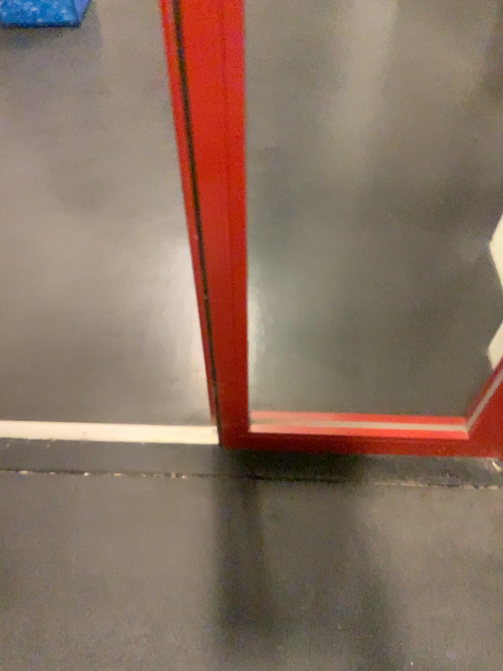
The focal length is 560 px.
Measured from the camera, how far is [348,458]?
1.30m

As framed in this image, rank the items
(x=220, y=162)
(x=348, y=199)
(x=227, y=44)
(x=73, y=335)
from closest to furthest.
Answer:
(x=227, y=44), (x=220, y=162), (x=73, y=335), (x=348, y=199)

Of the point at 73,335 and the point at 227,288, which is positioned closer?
the point at 227,288

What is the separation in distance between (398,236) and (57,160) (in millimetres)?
1209

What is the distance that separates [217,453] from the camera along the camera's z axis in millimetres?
1319

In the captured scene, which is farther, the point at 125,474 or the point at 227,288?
the point at 125,474

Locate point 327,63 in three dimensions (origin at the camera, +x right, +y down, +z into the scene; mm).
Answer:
(332, -1144, 2432)

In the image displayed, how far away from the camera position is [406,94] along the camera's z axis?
2.28 meters

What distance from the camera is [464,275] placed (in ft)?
5.52

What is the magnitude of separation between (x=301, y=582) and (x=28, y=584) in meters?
0.55

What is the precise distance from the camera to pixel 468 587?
1.14 metres

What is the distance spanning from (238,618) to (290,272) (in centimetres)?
94

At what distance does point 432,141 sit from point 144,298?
1.25 metres

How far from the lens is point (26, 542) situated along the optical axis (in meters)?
1.19

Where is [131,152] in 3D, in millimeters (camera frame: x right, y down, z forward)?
(-428, -633, 2025)

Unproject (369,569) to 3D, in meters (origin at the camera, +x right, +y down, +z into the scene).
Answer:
(0.24, 0.49, 1.16)

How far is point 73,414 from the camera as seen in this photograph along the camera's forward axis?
4.51 feet

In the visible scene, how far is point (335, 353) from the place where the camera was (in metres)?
1.49

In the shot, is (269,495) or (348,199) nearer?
(269,495)

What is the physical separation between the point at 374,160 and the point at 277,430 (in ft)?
3.91

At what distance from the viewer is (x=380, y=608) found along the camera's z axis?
1112 millimetres

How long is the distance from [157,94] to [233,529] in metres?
1.75

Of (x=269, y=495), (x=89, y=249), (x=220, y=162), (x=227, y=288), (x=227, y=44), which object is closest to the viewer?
(x=227, y=44)
